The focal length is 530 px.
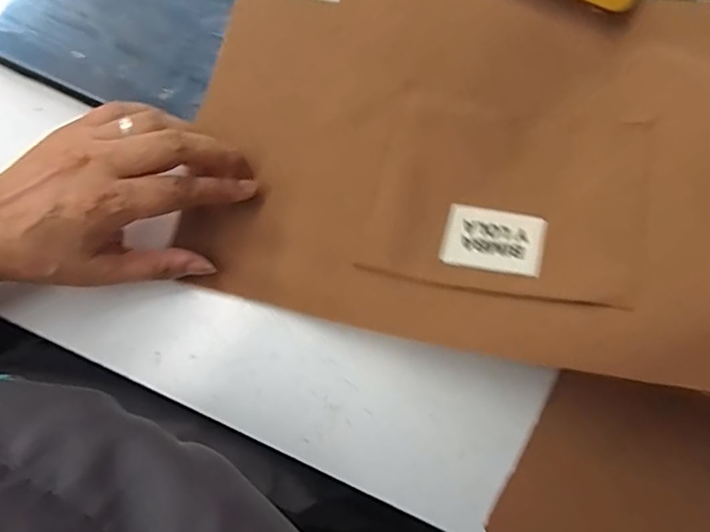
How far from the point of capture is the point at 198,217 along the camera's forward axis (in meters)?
0.355

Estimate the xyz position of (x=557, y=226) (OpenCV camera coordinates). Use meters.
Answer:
(0.127, -0.025, 0.320)

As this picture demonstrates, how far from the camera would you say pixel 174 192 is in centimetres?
30.9

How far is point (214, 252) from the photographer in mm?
354

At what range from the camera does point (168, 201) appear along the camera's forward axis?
309mm

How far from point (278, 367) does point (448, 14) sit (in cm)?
27.3

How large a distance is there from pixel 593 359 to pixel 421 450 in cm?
11.7

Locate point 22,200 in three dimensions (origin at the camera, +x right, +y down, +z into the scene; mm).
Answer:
(-176, -34, 300)

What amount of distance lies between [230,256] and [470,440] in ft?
0.630

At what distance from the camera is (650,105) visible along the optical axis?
339mm

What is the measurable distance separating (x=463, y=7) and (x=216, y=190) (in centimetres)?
22.0

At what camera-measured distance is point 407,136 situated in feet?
1.176

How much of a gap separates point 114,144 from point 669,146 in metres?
0.330

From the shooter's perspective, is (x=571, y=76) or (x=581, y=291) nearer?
(x=581, y=291)

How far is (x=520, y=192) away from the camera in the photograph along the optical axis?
33.8 centimetres

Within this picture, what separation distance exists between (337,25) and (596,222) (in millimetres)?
224

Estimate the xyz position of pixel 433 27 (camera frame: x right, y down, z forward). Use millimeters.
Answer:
(57, -169, 377)

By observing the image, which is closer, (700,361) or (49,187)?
(700,361)

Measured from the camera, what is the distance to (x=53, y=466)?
0.201 meters

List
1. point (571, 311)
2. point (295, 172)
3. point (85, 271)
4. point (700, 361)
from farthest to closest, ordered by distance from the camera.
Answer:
point (295, 172)
point (85, 271)
point (571, 311)
point (700, 361)

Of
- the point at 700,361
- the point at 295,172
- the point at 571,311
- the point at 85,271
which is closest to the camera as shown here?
the point at 700,361

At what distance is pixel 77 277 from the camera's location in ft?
1.044

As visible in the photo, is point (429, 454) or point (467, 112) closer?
point (429, 454)
